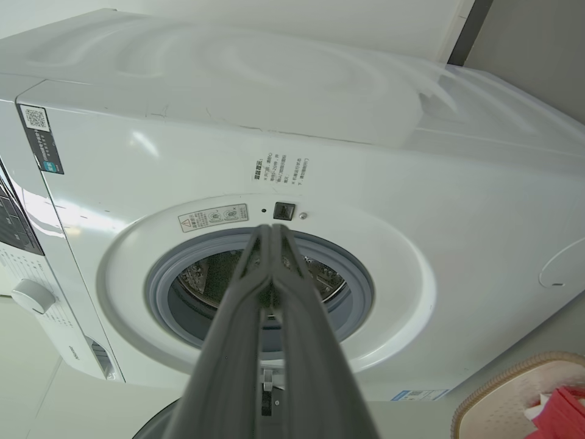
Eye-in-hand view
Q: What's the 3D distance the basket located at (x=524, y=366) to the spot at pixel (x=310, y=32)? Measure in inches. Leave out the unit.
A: 29.9
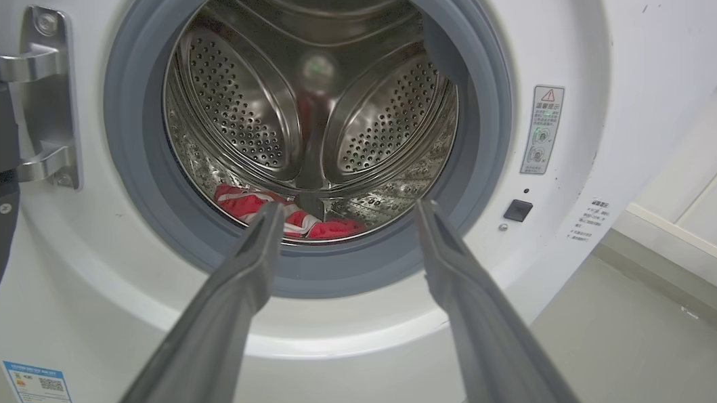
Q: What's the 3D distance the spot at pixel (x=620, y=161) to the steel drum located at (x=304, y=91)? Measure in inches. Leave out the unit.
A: 19.8
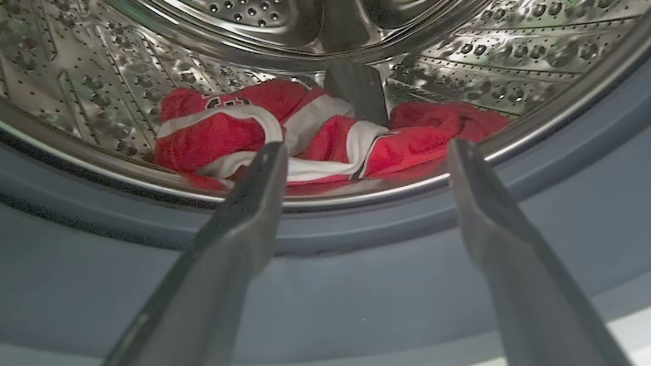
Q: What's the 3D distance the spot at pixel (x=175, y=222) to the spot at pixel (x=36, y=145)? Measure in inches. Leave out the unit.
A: 2.5
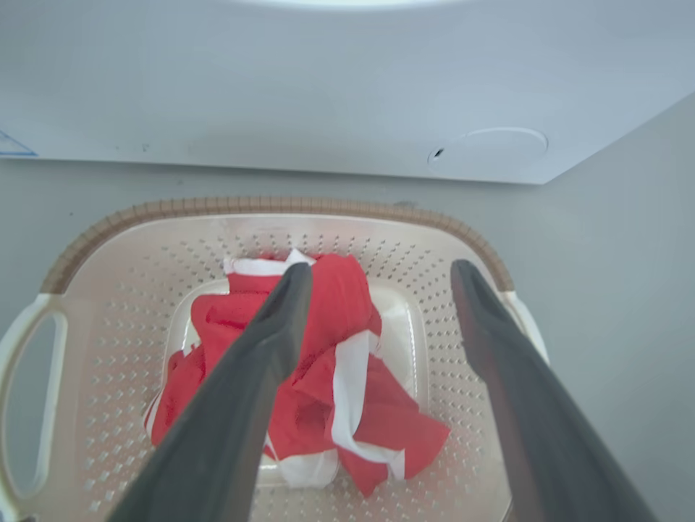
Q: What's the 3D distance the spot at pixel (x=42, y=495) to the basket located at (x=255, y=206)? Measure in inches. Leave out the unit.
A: 7.6
